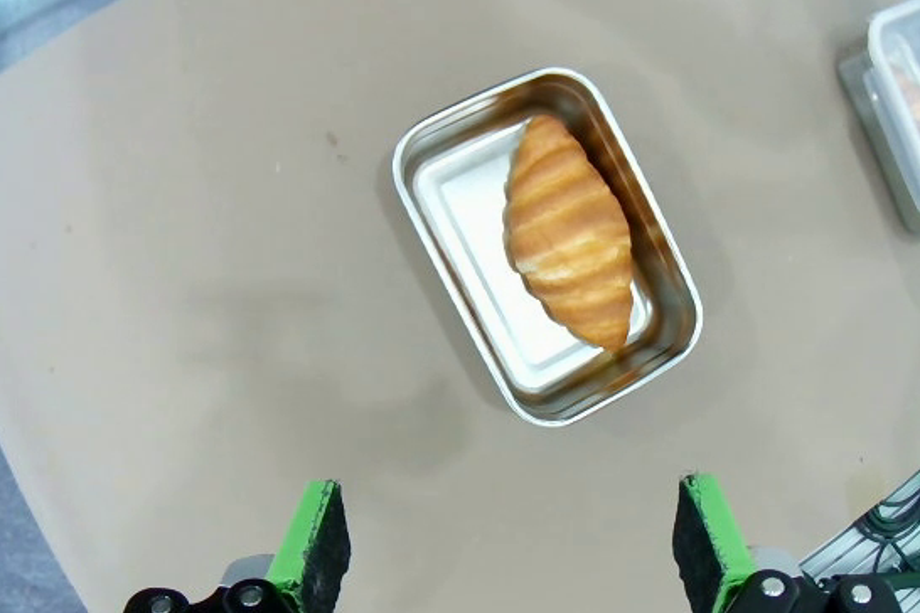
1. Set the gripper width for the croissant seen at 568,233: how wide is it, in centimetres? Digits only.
7.0
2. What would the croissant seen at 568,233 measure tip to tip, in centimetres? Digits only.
11.7
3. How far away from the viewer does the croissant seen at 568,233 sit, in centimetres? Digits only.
33.9
